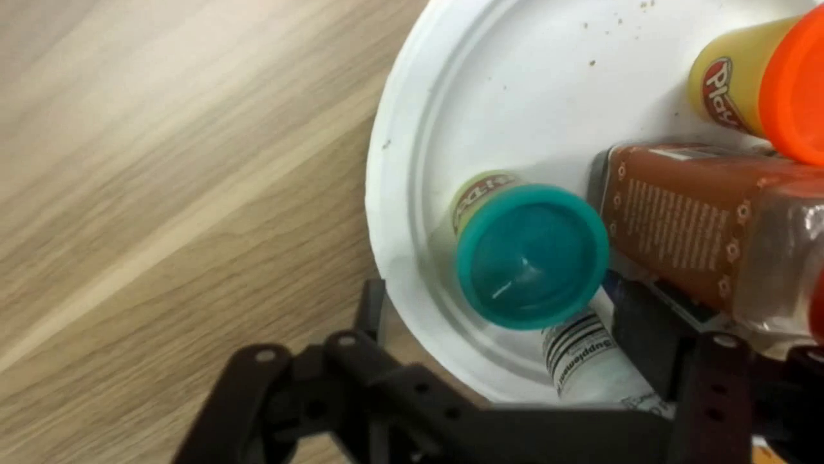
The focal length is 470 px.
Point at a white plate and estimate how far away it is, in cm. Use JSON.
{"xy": [502, 100], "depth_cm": 18.8}
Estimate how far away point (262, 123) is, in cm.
19.0
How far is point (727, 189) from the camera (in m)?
0.122
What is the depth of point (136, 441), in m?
0.242
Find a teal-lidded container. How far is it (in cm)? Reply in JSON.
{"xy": [530, 232], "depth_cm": 15.6}
